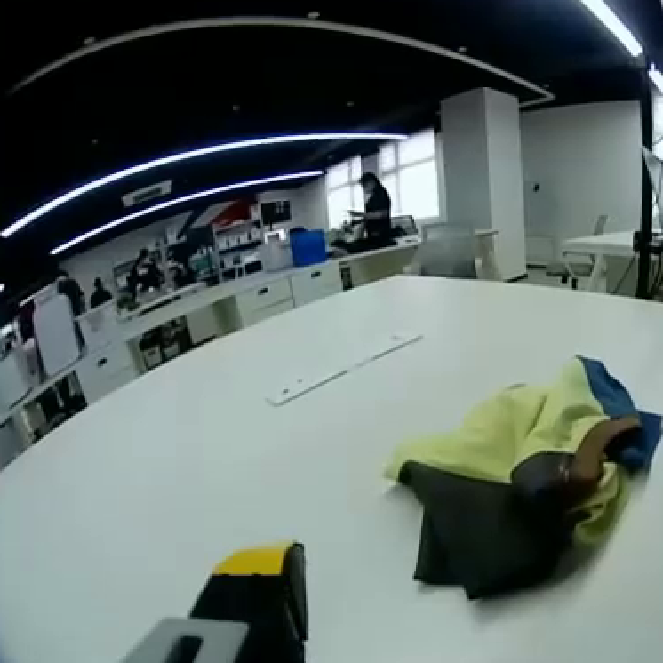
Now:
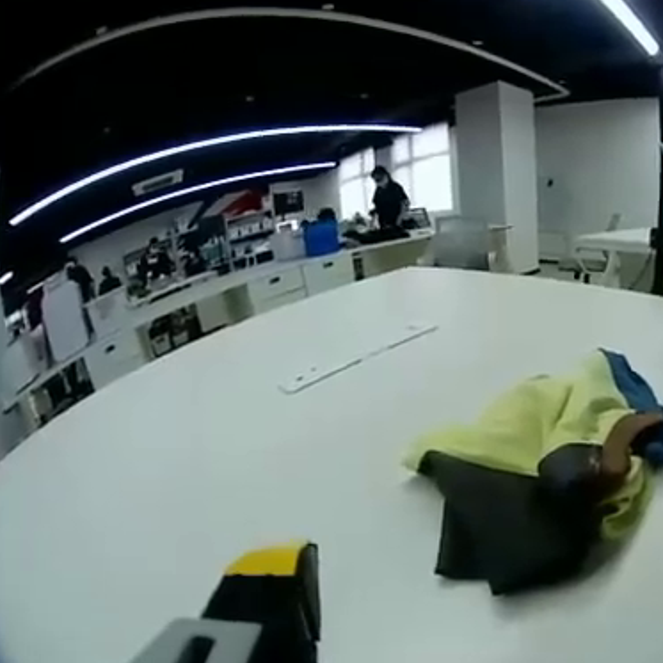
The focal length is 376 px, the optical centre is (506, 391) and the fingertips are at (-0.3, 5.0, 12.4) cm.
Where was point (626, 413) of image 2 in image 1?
[601, 419]
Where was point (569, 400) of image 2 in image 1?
[544, 409]
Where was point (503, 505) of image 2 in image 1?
[475, 515]
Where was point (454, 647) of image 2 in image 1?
[433, 651]
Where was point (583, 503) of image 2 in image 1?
[554, 511]
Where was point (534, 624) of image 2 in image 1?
[512, 628]
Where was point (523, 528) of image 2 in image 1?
[495, 536]
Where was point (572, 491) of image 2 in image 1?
[541, 499]
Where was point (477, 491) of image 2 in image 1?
[451, 500]
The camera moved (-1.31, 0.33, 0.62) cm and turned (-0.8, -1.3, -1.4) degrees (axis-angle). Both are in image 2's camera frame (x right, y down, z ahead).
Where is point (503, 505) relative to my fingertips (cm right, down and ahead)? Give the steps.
Match in image 1: (475, 515)
Lens distortion: too large to triangulate
Estimated depth ~ 24.2 cm
Right of the camera ~ -0.2 cm
Down from the camera ~ 7.6 cm
From the fingertips = (right, down, depth) - fingertips = (-0.2, 7.6, 24.2) - (-0.3, 5.0, 12.4) = (0.1, 2.6, 11.8) cm
Is that point where the fingertips would close? no
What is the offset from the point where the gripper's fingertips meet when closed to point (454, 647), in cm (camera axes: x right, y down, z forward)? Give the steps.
Match in image 1: (433, 651)
Lens distortion: too large to triangulate
Estimated depth ~ 17.3 cm
Right of the camera ~ -2.9 cm
Down from the camera ~ 14.4 cm
From the fingertips = (right, down, depth) - fingertips = (-2.9, 14.4, 17.3) - (-0.3, 5.0, 12.4) = (-2.6, 9.4, 4.9) cm
Is that point where the fingertips would close? no
